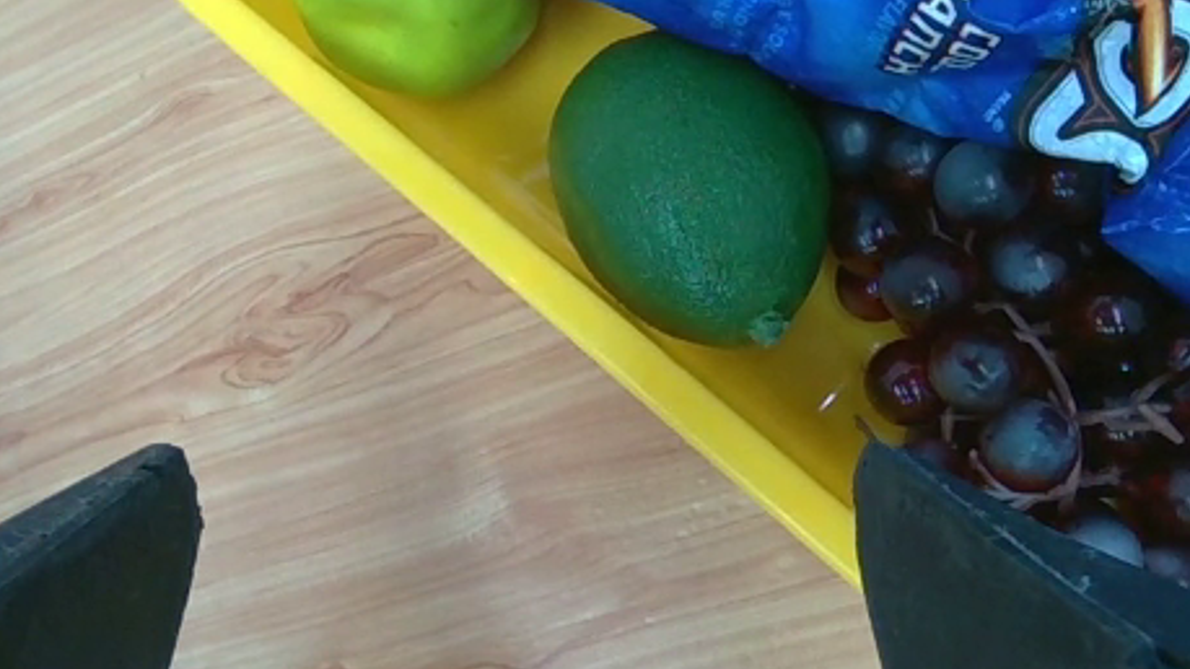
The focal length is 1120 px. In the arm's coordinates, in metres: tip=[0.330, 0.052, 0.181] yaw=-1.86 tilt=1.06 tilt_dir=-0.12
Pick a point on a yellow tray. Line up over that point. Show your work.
Yellow tray: pixel (462, 190)
Where the gripper would land: (689, 497)
Gap right in the picture ≈ -0.041 m
Gap up in the picture ≈ 0.072 m
Picture right, in the arm's axes = (cos(yaw), sin(yaw)) = (cos(-1.86), sin(-1.86)) = (-0.285, -0.958)
Picture up, in the arm's axes = (-sin(yaw), cos(yaw)) = (0.958, -0.285)
Move = gap right × picture right + gap up × picture up = -0.041 × (-0.285, -0.958) + 0.072 × (0.958, -0.285) = (0.081, 0.019) m
Goal = tip + move = (0.330, 0.052) + (0.081, 0.019) = (0.411, 0.071) m
Distance to move = √(0.081² + 0.019²) = 0.083 m
Already lined up (within 0.02 m)? 0.083 ≥ 0.02, so no
